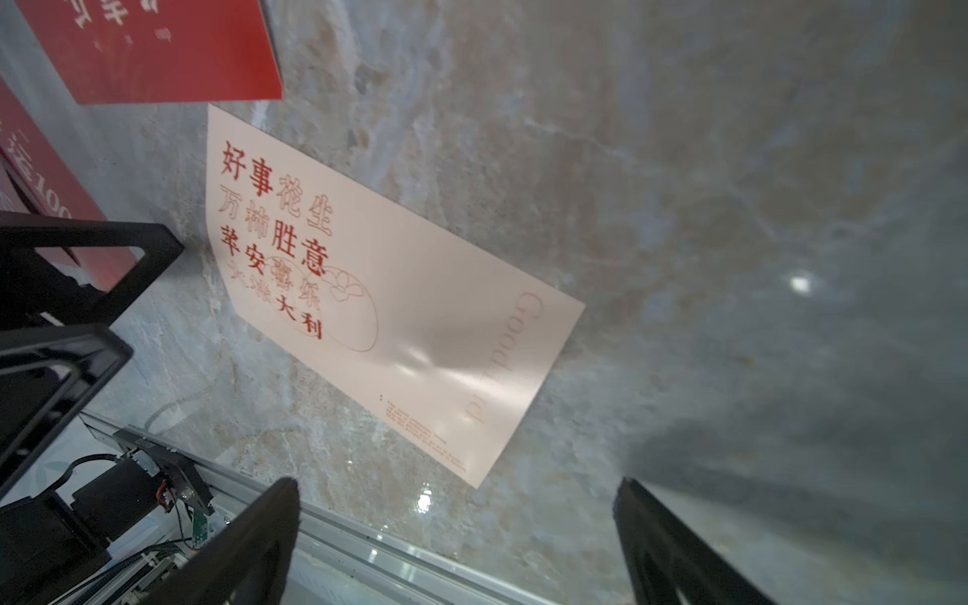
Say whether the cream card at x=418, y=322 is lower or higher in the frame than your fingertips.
higher
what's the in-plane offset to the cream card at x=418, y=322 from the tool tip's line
1.7 centimetres left, 2.9 centimetres up
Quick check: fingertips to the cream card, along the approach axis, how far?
4.1 centimetres
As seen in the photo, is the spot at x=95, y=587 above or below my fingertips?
below
